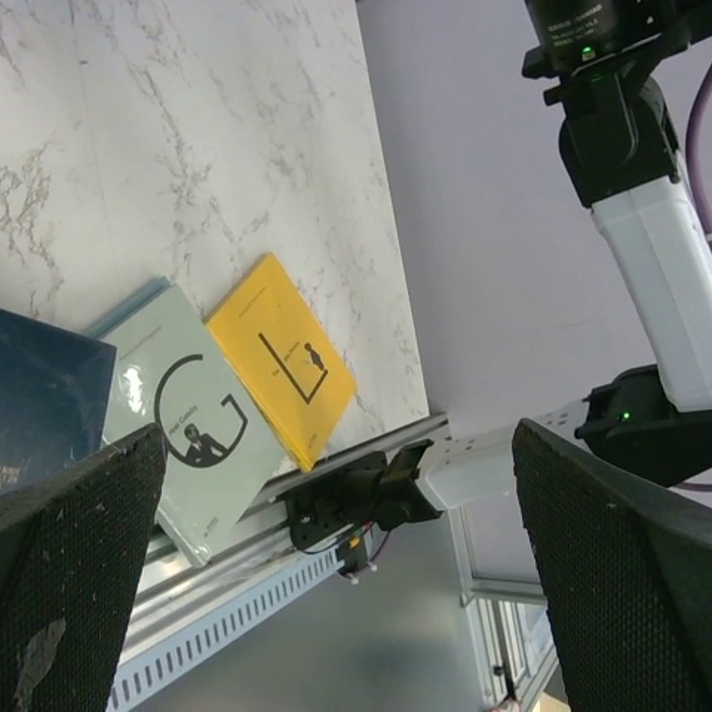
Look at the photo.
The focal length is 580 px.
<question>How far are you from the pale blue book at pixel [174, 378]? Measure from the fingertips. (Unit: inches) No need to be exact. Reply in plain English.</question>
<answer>The pale blue book at pixel [174, 378] is 16 inches away.</answer>
